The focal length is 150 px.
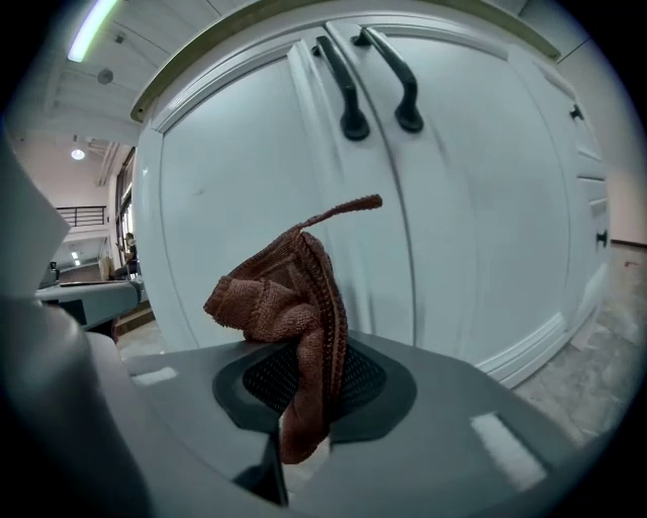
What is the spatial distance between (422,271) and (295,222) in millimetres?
94

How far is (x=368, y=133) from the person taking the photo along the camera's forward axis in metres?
0.083

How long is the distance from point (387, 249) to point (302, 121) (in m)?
0.112

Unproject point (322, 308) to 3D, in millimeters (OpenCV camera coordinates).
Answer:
(0, 28, 78)

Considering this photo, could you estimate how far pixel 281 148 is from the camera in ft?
0.326

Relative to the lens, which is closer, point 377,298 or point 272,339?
point 272,339

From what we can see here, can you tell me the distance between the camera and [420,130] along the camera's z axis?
2.96 inches

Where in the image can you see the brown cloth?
[288,294]

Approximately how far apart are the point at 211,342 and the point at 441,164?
0.903 feet

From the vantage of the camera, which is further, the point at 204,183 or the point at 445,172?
the point at 204,183

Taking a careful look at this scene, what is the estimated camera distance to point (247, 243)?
0.377 ft

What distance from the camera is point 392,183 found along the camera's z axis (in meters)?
0.087

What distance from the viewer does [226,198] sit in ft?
0.371

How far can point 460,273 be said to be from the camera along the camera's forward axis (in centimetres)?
8.7

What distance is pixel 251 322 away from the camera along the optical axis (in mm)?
80

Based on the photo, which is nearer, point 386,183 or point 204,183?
point 386,183

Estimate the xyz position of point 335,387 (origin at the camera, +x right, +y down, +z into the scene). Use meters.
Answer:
(0.007, 0.079, 0.073)

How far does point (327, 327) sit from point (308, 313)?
0.012m
